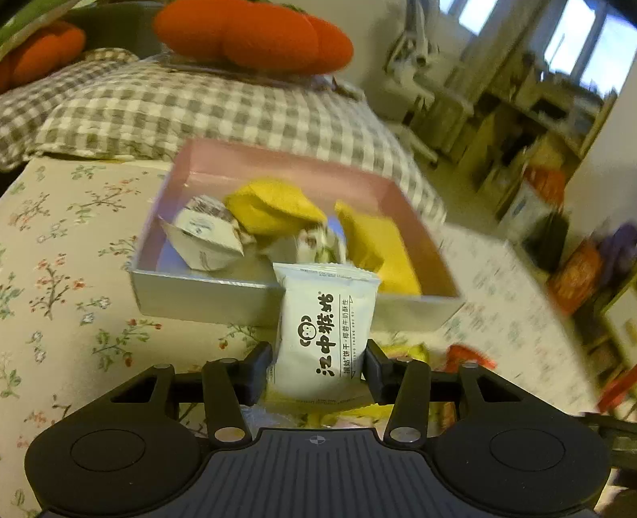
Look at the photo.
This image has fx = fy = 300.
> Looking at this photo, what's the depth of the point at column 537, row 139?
around 51.7 inches
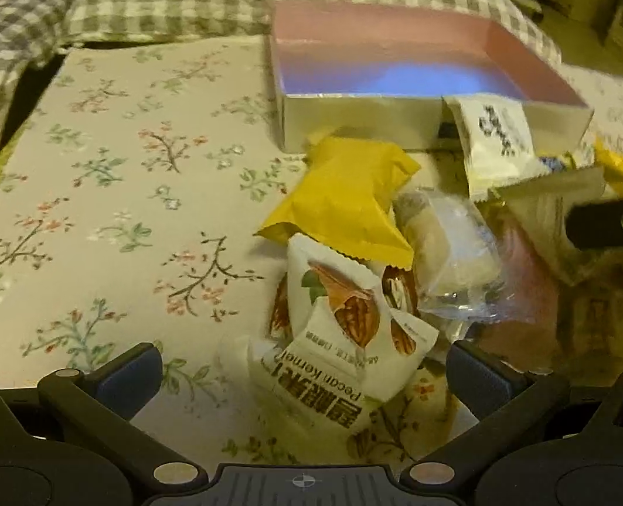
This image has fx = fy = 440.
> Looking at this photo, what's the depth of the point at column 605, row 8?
around 65.3 inches
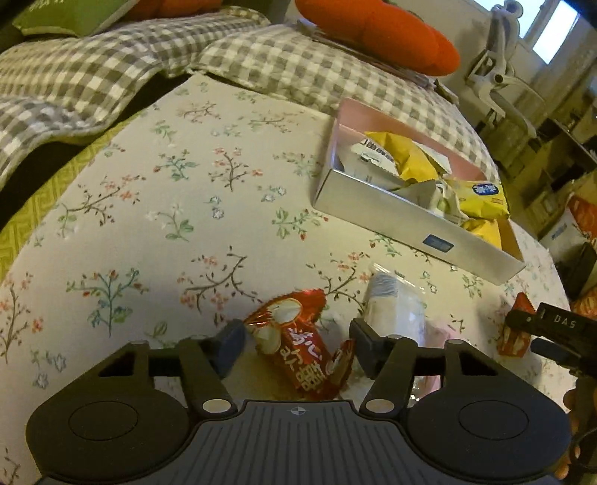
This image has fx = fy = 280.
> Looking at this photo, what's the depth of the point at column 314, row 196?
around 10.1 inches
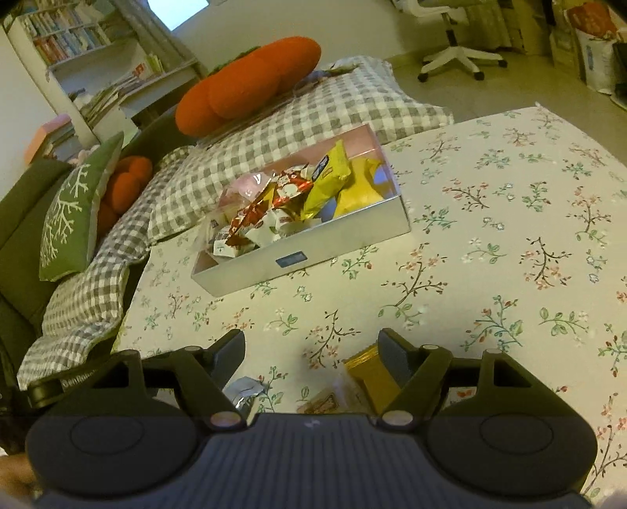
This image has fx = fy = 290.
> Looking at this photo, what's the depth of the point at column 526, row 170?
around 10.0 inches
